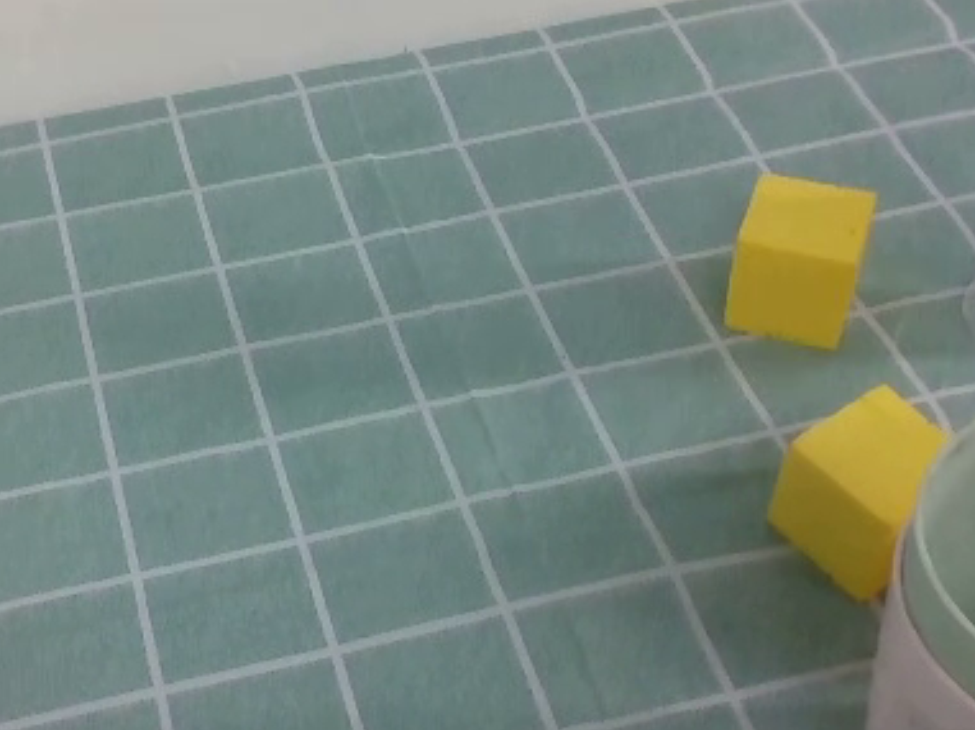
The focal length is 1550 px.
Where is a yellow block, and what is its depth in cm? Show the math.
Location: (848, 482)
Edge pixels: (819, 565), (890, 387)
Apparent size = √((890 − 819)² + (565 − 387)²) = 192 px
Physical size ≈ 5.3 cm
Distance from the camera = focal length × physical size ÷ apparent size = 1550 × 5.3 ÷ 192 = 42.8 cm
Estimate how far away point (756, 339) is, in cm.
50.5
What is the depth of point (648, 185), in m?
0.560
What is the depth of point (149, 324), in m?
0.527
